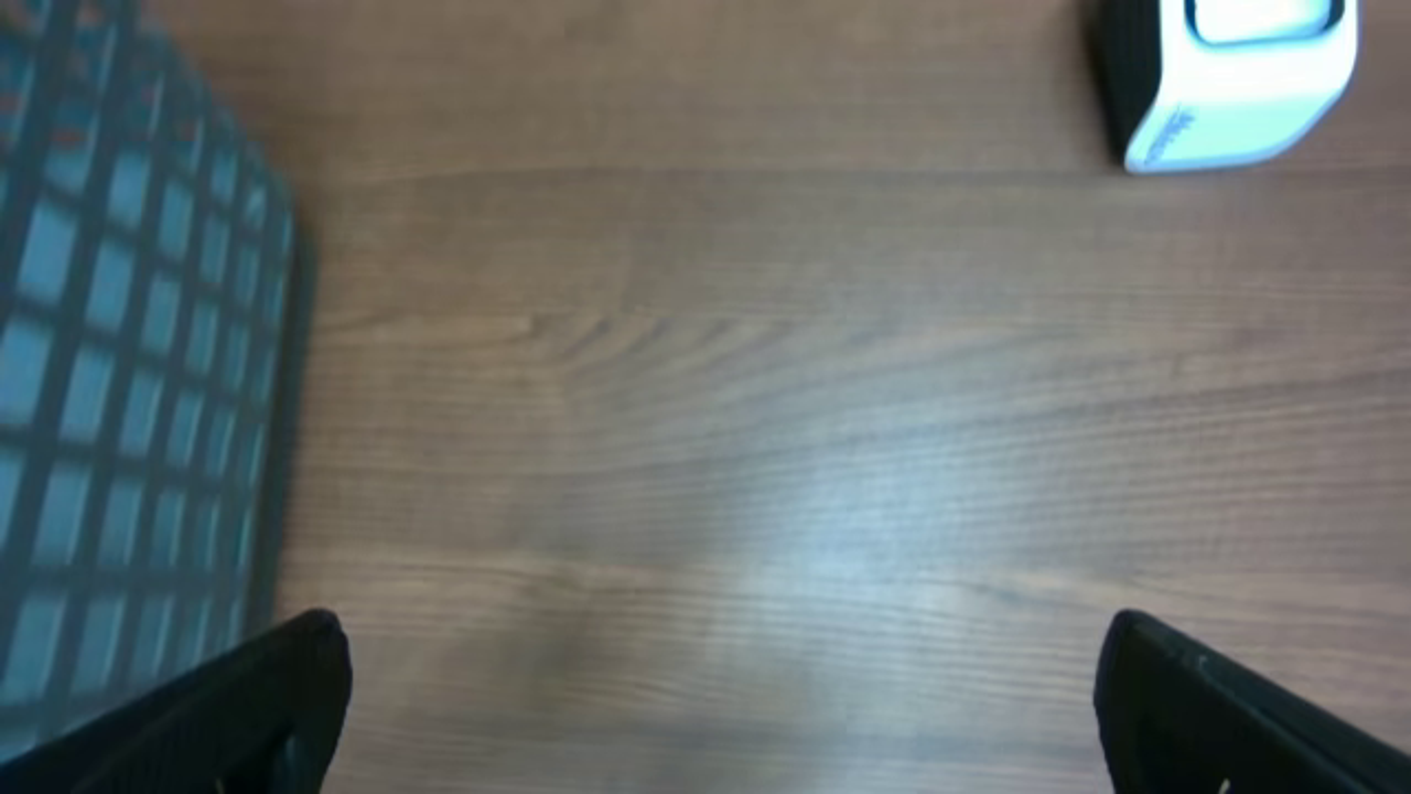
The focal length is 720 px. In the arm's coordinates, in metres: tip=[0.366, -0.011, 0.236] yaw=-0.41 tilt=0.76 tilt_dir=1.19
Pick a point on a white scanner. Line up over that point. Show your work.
White scanner: pixel (1226, 69)
Spot straight below the gripper: (722, 635)
Offset right in the picture ~ 0.231 m
Offset up in the picture ~ 0.246 m
Picture right, in the arm's axes = (cos(yaw), sin(yaw)) = (cos(-0.41), sin(-0.41)) = (0.917, -0.399)
Picture up, in the arm's axes = (-sin(yaw), cos(yaw)) = (0.399, 0.917)
Move = offset right * picture right + offset up * picture up = 0.231 * (0.917, -0.399) + 0.246 * (0.399, 0.917) = (0.310, 0.133) m
Target = tip + move = (0.366, -0.011) + (0.310, 0.133) = (0.676, 0.122) m
Distance to move = sqrt(0.310**2 + 0.133**2) = 0.337 m
Lined up to begin with (within 0.02 m)? 0.337 >= 0.02, so no
